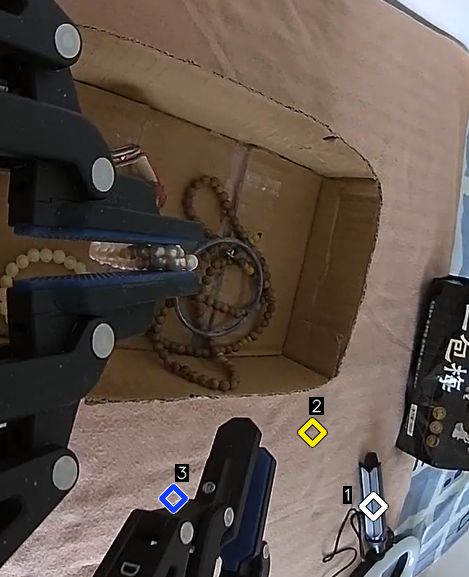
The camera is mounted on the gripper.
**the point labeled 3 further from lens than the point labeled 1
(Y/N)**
N

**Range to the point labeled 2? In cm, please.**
Approx. 40.6cm

